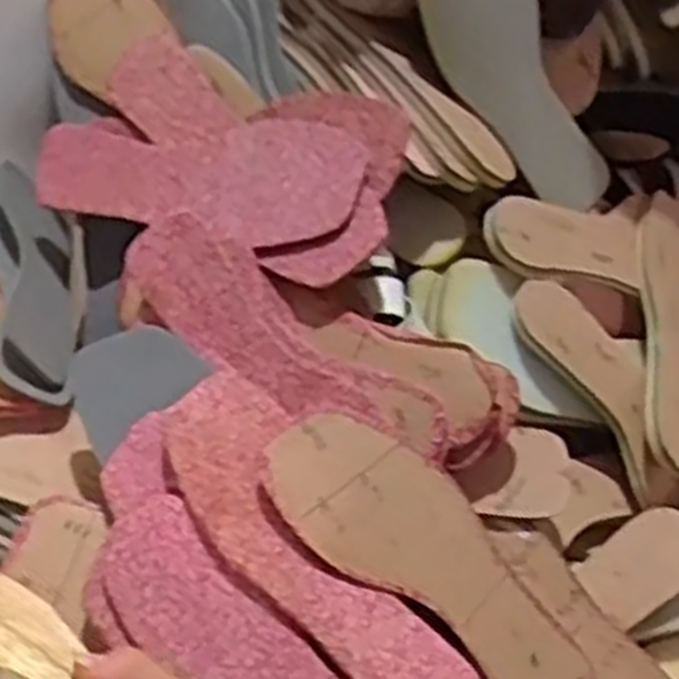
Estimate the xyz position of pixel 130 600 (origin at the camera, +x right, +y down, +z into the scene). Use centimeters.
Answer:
(-11.4, 14.3, 57.0)

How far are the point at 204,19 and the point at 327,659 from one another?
443 mm

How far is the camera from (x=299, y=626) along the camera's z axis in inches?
22.22

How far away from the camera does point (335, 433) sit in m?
0.599

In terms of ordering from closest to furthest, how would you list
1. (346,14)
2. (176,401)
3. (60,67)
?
1. (176,401)
2. (346,14)
3. (60,67)

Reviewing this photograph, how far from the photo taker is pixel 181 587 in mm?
573

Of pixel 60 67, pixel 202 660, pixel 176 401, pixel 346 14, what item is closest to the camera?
pixel 202 660

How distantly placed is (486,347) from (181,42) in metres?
0.300

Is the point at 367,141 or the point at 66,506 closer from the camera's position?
the point at 66,506

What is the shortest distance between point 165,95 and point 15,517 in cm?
30.0

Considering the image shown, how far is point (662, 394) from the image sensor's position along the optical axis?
0.749m

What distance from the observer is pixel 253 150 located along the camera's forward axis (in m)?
0.689

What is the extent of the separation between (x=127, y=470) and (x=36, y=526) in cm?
6.1

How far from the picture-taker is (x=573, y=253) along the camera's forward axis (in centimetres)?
74.1

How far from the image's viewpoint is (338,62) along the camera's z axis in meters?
0.730

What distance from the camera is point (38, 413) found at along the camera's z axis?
2.211 ft

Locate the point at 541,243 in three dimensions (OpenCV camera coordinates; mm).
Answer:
(139, -66, 723)

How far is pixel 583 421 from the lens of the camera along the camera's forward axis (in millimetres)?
729

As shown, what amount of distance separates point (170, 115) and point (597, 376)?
0.341m

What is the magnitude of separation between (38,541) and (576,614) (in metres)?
0.324

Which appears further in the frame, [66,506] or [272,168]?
[272,168]

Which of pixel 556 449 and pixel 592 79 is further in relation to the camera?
pixel 592 79

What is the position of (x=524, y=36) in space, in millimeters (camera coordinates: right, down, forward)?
(129, -210, 739)
